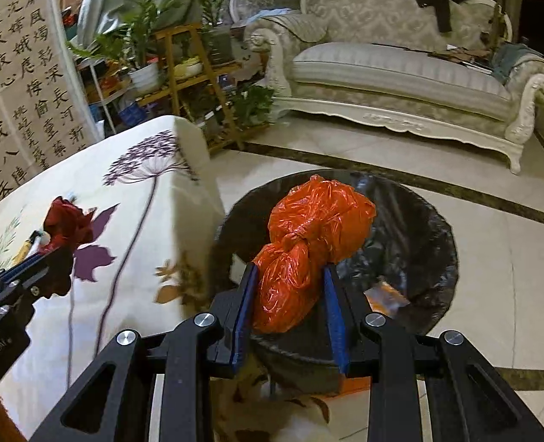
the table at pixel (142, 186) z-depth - 27 cm
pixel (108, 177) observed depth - 30 cm
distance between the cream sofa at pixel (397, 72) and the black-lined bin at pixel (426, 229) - 116 cm
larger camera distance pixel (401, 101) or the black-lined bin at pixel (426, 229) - Pixel (401, 101)
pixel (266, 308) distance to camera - 10 cm
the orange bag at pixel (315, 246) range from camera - 11 cm
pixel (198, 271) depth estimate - 23 cm
